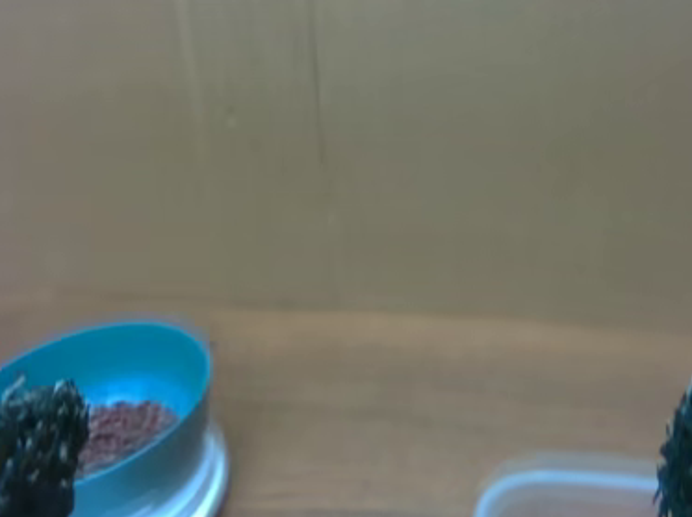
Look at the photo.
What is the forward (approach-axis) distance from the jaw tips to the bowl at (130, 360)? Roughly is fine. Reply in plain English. The remaining forward travel before the fingers are even with the bowl at (130, 360) is 31 centimetres.
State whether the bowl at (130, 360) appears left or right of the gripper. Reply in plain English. For alignment with the bowl at (130, 360), the direction of travel is left.
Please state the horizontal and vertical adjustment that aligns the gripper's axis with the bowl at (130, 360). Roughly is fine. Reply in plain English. The sideways and vertical offset from the gripper's axis to the bowl at (130, 360) is 20 centimetres left and 25 centimetres down.
